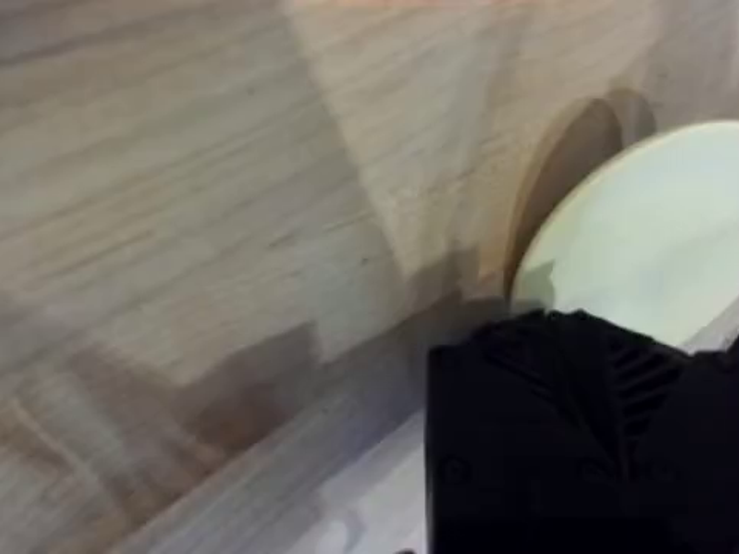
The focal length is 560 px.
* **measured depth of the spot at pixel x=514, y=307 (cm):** 19
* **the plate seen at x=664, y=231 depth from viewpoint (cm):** 19
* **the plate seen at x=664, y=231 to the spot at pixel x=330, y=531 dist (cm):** 15
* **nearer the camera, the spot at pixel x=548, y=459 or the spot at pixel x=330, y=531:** spot at pixel x=548, y=459
